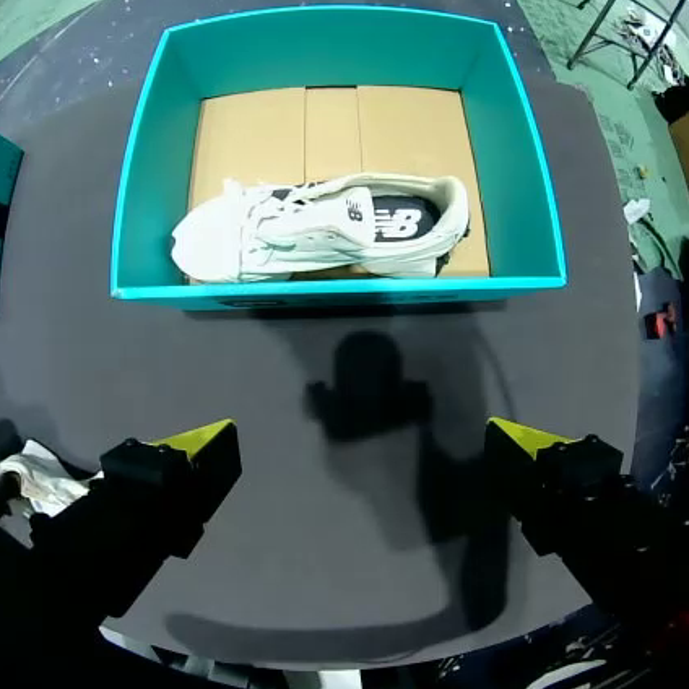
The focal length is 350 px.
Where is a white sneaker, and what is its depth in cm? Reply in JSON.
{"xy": [395, 225], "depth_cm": 33.3}
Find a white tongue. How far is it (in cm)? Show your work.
Position in the image: (345, 213)
Opposite edges: (281, 216), (372, 216)
Size in pixels = 372 - 281 = 91 px
Real size ≈ 7.7 cm
Depth = focal length · real size / size in pixels = 350 · 7.7 / 91 = 29.6 cm
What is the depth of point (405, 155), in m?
0.387
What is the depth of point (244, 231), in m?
0.287
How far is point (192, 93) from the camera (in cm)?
34.0
